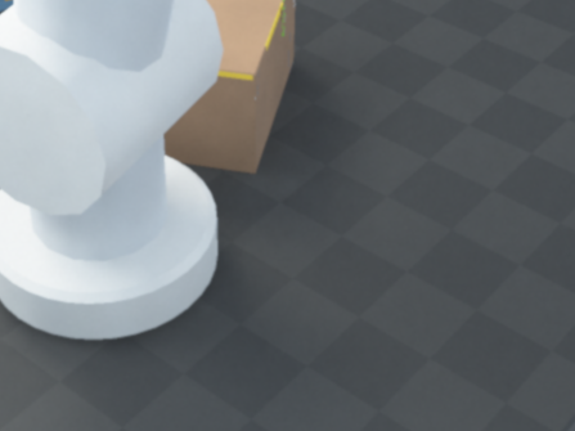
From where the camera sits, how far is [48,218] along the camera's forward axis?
2.120ft

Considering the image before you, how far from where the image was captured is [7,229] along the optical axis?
674 mm

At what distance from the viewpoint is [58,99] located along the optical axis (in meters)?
0.559

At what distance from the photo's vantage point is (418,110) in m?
0.818

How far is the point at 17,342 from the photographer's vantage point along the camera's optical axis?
660 millimetres

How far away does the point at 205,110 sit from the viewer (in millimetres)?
741

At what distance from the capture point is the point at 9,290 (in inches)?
25.91

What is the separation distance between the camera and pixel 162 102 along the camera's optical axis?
23.67 inches

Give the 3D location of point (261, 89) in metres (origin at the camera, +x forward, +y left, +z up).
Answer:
(0.745, 0.015, 0.075)

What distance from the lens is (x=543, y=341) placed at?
67.1 cm
